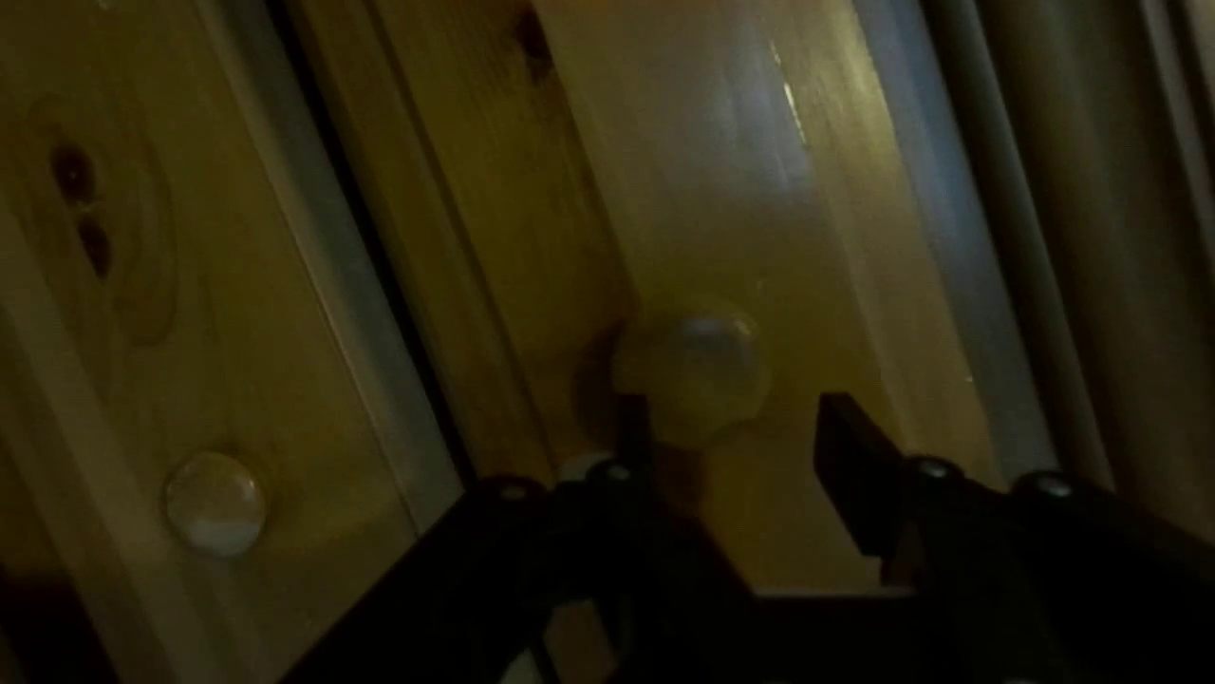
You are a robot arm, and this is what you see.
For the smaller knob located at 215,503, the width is 4.5 cm.
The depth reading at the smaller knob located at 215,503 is 28.2 cm.
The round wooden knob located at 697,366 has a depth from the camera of 17.7 cm.
